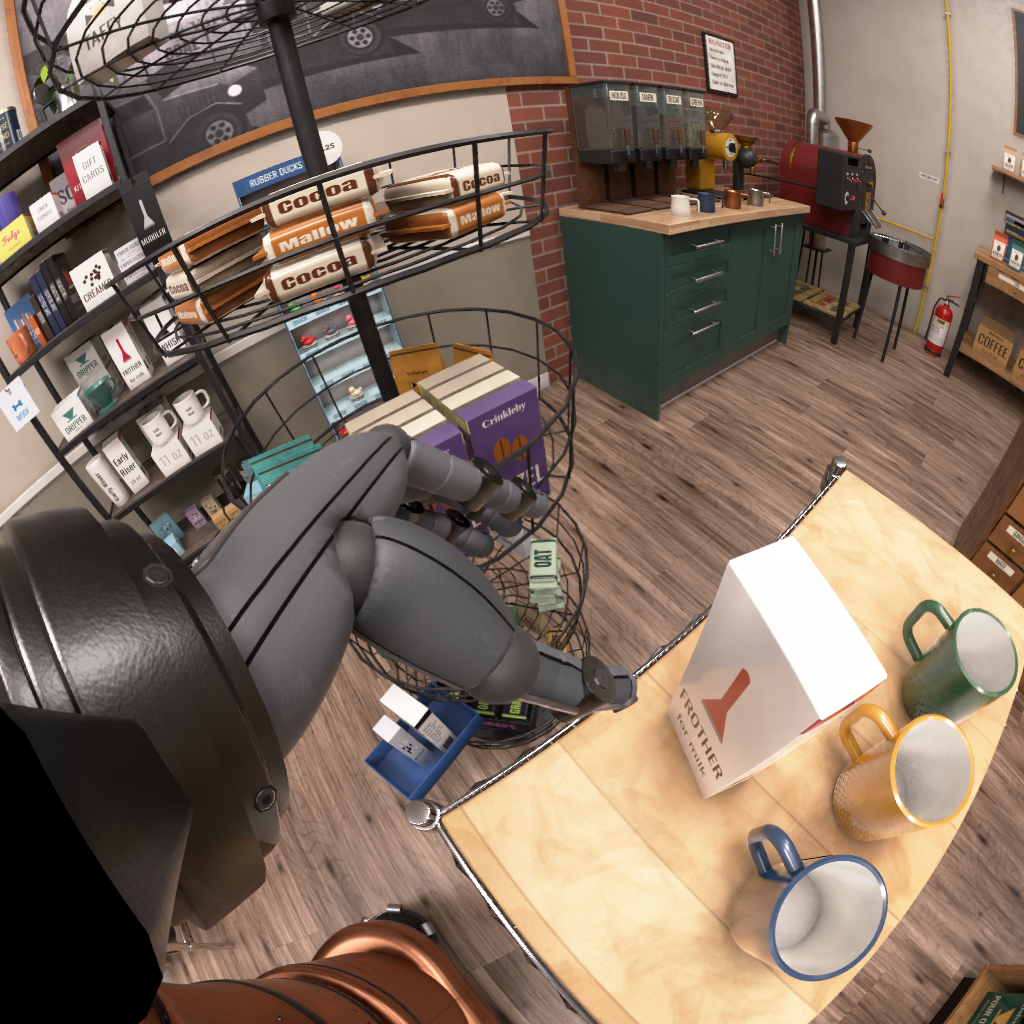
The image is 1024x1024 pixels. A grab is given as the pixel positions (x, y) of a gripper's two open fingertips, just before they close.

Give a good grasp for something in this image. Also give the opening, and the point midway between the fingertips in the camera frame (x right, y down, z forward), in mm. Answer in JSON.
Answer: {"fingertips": [[714, 589], [805, 746]], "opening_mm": 90, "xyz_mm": [113, 69, 181]}

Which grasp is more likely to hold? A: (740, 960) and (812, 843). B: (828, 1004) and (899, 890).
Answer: A

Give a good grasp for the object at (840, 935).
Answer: [[754, 968], [829, 846]]

